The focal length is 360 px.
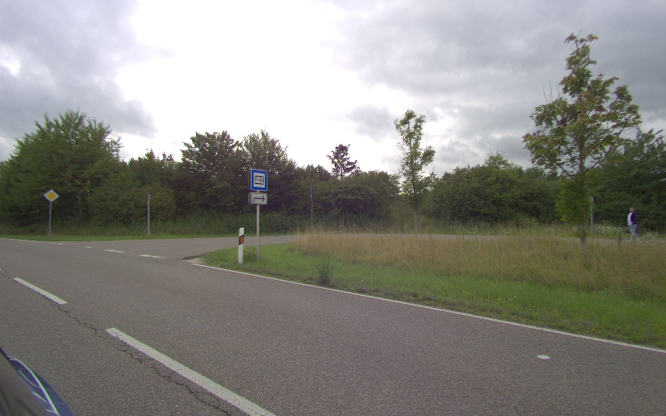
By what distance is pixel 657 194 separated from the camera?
26.5 meters

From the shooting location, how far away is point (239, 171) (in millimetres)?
28507

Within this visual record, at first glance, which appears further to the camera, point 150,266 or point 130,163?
point 130,163

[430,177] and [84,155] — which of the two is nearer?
[430,177]

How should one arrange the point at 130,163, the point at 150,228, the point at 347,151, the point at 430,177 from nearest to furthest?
the point at 430,177 < the point at 150,228 < the point at 130,163 < the point at 347,151

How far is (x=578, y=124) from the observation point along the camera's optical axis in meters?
9.01

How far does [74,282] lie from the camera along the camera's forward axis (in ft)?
25.7

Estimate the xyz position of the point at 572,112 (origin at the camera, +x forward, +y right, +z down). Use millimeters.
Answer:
(10398, 6823, -2645)

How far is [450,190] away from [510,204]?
440 cm

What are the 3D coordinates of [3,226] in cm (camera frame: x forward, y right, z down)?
(3320, -3032, 162)

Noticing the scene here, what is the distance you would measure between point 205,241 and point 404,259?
1317 centimetres

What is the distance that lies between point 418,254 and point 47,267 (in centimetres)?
1057

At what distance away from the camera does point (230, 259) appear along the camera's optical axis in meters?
11.2

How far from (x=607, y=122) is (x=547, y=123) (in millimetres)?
1361

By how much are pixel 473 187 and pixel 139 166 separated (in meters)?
26.8

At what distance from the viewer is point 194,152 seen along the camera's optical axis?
3043cm

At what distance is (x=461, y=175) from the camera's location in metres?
30.6

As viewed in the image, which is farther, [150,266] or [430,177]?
[430,177]

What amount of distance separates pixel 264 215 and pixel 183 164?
7.48 meters

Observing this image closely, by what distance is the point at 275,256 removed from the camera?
1212 cm

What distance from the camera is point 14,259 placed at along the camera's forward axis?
12.5 meters

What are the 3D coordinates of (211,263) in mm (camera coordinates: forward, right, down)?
(10559, -3542, 1586)

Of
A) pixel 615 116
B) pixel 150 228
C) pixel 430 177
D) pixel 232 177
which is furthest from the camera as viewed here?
pixel 232 177
